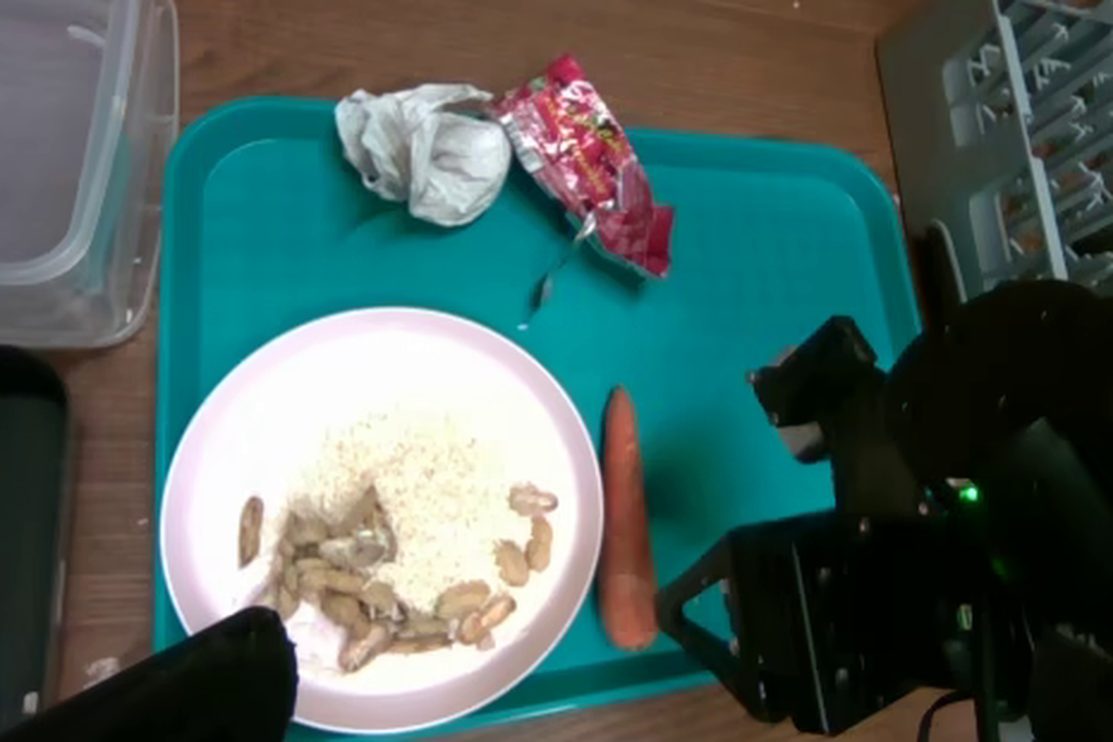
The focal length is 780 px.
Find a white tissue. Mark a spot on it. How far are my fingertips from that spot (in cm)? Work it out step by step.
Where the fingertips would meet: pixel (657, 650), depth ~ 9.5 cm
White tissue: pixel (427, 154), depth ~ 35.9 cm
Forward = object depth - fingertip depth = 35.9 - 9.5 = 26.4 cm
Right of the fingertips ~ -10.9 cm
Down from the fingertips ~ -13.6 cm
Straight-line distance = sqrt(forward**2 + right**2 + down**2) = sqrt(26.4**2 + (-10.9)**2 + (-13.6)**2) = 31.6 cm
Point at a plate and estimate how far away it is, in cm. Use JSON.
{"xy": [372, 360], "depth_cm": 36.7}
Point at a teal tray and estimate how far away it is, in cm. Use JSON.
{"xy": [288, 250], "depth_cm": 37.6}
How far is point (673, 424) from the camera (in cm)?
42.7
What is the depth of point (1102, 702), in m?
0.081
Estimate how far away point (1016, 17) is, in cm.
55.0
